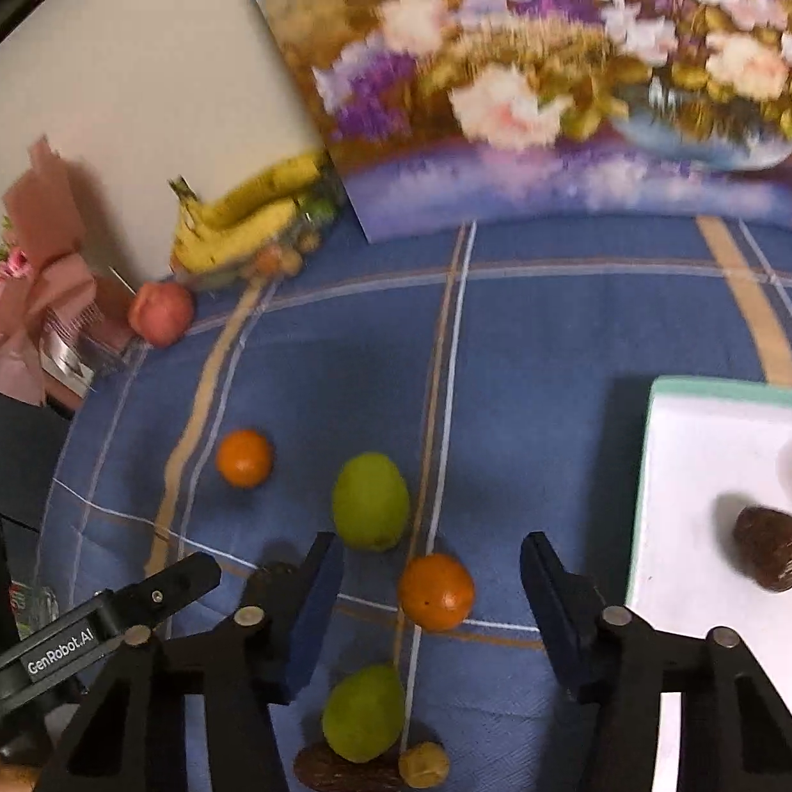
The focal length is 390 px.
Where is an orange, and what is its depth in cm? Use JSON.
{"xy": [435, 591], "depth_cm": 16.2}
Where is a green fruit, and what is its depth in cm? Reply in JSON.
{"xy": [369, 503], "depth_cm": 18.4}
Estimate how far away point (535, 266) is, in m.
0.25
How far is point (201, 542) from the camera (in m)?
0.25
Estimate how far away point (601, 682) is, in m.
0.06
